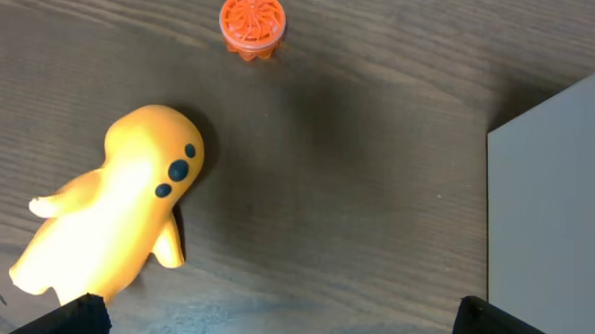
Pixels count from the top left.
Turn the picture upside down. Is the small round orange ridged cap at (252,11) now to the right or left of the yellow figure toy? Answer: left
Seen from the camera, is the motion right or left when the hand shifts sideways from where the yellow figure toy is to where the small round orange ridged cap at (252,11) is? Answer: right
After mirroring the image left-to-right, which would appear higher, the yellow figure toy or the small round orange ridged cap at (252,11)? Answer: the small round orange ridged cap
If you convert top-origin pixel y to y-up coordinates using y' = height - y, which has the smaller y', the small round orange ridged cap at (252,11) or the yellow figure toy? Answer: the yellow figure toy
